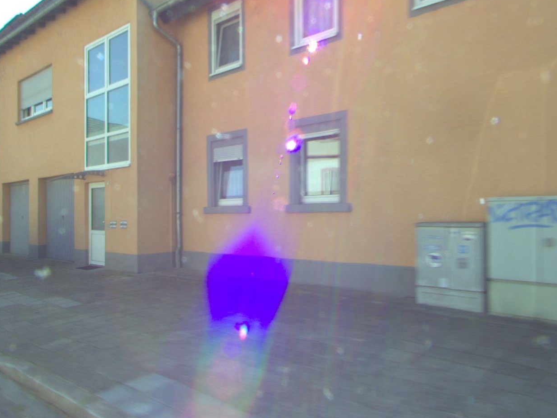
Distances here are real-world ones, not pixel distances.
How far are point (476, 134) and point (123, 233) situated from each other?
24.5 feet

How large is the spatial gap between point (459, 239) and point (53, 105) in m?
11.4

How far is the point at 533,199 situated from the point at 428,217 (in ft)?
4.50

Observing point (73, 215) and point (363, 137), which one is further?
point (73, 215)

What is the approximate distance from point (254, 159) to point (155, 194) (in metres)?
2.62

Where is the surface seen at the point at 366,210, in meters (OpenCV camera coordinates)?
(1.43, 0.02, 7.25)

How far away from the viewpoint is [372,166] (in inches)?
284

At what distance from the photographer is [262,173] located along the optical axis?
28.7 ft

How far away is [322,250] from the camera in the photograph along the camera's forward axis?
7.81m

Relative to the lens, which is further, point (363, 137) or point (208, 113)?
point (208, 113)

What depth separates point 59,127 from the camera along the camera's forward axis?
1214 cm

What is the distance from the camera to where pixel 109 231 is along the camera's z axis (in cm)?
1034

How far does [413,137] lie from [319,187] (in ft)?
6.64

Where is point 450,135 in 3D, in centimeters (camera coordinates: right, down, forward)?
(246, -102, 641)

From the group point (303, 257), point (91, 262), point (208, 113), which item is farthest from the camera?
point (91, 262)

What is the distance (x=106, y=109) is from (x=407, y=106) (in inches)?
281

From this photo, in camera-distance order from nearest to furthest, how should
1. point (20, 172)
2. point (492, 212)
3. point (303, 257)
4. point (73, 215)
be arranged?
point (492, 212) < point (303, 257) < point (73, 215) < point (20, 172)

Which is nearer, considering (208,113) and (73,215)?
(208,113)

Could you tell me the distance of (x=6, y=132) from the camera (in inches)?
581

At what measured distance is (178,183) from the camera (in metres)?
10.2

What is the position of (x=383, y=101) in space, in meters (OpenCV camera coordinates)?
(1.66, -1.65, 7.06)

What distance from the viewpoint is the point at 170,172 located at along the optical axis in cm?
1024

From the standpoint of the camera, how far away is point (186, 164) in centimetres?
1026
